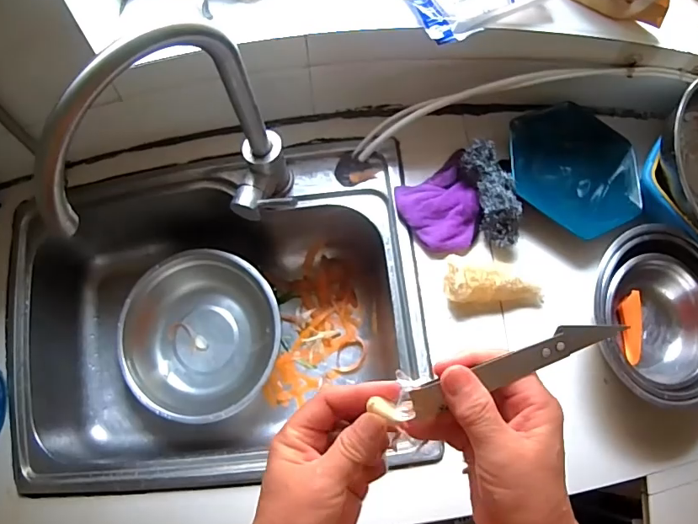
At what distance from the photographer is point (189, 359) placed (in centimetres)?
76.2

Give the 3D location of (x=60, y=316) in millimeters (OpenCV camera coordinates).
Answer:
(-490, 74, 776)

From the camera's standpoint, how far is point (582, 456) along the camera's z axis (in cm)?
59.3

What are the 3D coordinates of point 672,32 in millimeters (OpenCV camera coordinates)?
(442, -350, 581)

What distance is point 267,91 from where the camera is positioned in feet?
2.14

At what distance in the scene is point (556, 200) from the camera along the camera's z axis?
0.65m

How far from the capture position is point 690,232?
1.957ft

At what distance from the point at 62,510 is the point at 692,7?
117.1cm

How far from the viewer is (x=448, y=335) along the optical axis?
0.62 m

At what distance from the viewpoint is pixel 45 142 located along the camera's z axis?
0.32 metres

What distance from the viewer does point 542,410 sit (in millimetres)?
276

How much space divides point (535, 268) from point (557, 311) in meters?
0.06

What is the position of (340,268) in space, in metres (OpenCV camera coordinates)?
(-0.013, 0.010, 0.818)

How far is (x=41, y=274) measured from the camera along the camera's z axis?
73.8 centimetres
